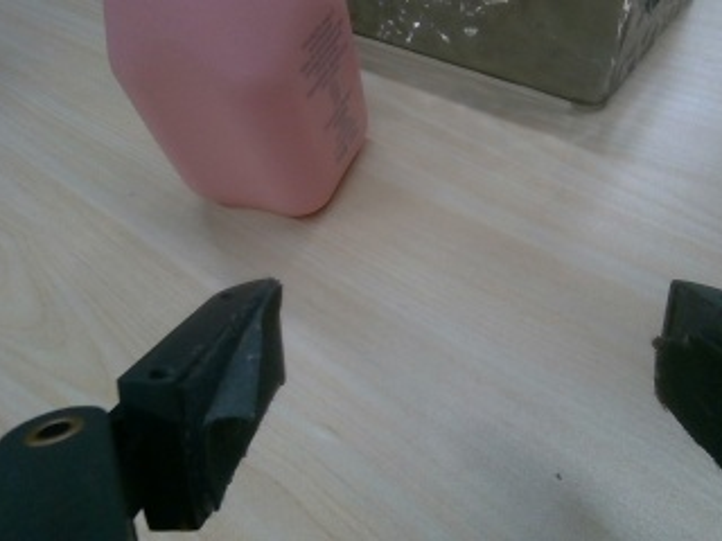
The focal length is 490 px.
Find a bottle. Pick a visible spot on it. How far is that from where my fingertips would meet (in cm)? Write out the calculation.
Where the fingertips would meet: pixel (462, 299), depth ≈ 11.2 cm
Bottle: pixel (235, 71), depth ≈ 14.8 cm
Forward = object depth - fingertip depth = 14.8 - 11.2 = 3.6 cm
Right of the fingertips ≈ -6.6 cm
Down from the fingertips ≈ -6.7 cm
Total distance = √(forward² + right² + down²) = √(3.6² + (-6.6)² + (-6.7)²) = 10.1 cm
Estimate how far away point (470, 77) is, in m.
0.256
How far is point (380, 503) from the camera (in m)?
0.139
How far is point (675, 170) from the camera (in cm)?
20.6
